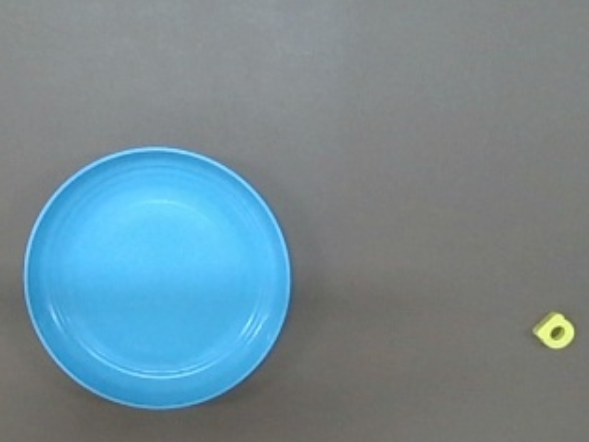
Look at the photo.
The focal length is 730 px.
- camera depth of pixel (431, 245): 57.7 centimeters
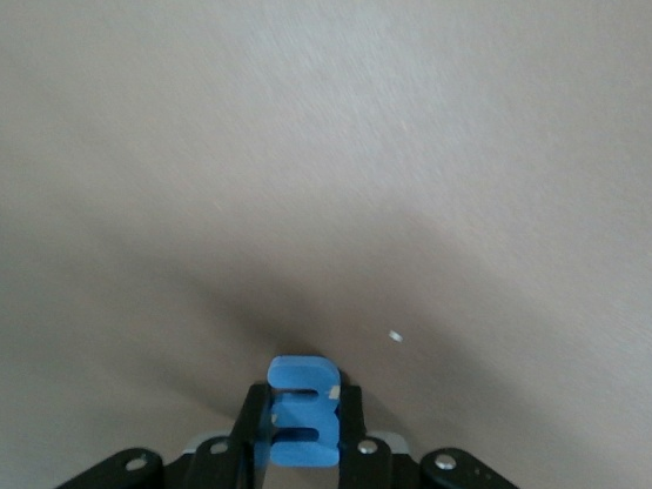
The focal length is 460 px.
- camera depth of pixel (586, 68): 14.7 centimeters
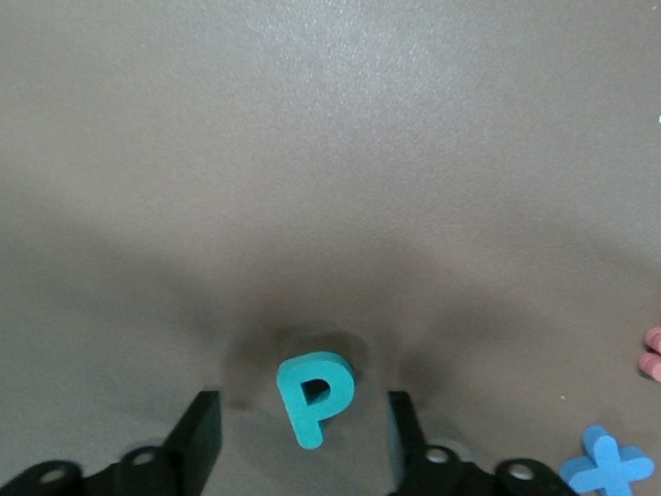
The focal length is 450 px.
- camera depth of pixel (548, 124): 14.5 centimeters
